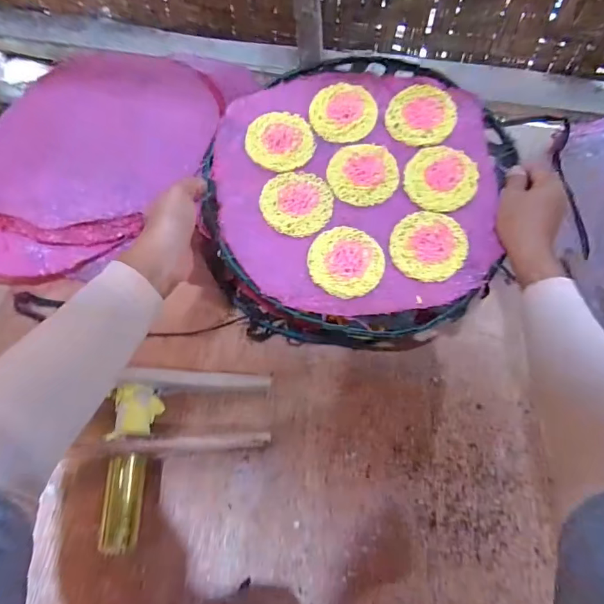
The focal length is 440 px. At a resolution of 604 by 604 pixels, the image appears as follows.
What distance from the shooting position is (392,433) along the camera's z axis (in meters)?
0.479

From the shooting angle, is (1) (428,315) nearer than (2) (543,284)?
No

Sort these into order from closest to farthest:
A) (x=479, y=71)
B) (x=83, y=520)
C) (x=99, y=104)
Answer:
(x=83, y=520)
(x=99, y=104)
(x=479, y=71)

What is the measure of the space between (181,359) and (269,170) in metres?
0.239

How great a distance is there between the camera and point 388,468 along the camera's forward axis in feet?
1.523

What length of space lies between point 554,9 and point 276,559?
0.844 meters

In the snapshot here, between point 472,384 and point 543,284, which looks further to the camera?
point 472,384

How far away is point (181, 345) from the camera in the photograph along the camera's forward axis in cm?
51.0

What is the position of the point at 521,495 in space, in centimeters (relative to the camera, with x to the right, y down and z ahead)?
(23.0, 20.3, 45.6)

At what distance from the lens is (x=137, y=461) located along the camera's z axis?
42.1 cm

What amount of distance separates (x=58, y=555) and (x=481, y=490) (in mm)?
426

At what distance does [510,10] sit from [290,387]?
675 mm

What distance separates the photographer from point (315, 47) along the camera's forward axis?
0.665 metres

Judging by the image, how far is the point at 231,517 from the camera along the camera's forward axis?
441mm

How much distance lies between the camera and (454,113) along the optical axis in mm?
506

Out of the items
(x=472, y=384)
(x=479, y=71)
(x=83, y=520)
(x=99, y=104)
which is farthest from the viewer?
(x=479, y=71)

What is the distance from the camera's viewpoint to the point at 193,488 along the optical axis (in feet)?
1.474

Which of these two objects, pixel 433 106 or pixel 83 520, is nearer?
pixel 83 520

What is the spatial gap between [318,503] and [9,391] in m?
0.300

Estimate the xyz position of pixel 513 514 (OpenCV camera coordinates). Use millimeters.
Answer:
(217, 219, 449)

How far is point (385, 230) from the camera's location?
48.1 cm

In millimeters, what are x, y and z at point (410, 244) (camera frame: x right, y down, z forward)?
(116, -61, 465)

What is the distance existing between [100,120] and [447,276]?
20.10 inches
